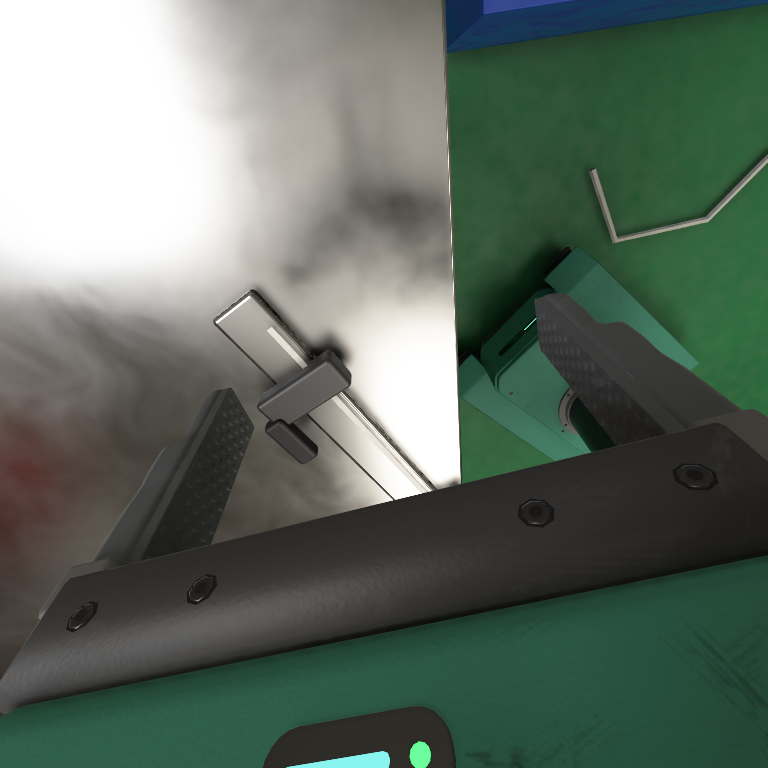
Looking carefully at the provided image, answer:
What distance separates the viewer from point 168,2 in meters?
0.161

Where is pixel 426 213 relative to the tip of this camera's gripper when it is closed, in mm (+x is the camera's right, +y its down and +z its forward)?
(21, -78, 53)

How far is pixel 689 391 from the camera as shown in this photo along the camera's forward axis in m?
0.084

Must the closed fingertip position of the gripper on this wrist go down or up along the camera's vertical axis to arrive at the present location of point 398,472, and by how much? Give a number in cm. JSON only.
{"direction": "down", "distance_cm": 6.6}

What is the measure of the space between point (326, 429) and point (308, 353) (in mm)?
54

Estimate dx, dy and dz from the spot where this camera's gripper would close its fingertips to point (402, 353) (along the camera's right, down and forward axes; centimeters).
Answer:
(1.1, -1.2, 9.3)

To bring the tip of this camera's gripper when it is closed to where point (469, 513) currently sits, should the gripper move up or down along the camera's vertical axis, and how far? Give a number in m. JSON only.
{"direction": "down", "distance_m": 0.025}

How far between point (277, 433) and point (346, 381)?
5.2 centimetres

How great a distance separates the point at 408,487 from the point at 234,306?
0.542ft

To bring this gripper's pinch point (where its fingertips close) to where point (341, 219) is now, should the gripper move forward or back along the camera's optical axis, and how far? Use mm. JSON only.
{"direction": "forward", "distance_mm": 53}

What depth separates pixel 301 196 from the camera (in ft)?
0.653

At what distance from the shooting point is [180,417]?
0.862 ft

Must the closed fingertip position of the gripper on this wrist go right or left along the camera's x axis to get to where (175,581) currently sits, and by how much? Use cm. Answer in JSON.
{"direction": "left", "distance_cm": 3.3}

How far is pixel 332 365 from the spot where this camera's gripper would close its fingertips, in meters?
0.077

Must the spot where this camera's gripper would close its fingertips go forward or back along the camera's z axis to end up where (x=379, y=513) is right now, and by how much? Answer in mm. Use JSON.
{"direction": "back", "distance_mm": 87}

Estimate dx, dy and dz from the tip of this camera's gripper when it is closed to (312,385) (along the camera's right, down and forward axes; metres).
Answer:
(-0.039, 0.007, 0.077)

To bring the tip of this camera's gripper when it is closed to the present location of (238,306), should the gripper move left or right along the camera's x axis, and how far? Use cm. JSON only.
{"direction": "left", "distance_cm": 7.6}

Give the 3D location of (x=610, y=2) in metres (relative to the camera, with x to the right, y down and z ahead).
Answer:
(0.308, -0.519, 0.569)

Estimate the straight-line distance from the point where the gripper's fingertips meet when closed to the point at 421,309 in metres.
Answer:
0.089

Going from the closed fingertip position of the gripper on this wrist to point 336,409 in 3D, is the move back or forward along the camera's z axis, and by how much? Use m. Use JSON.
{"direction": "forward", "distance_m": 0.102}
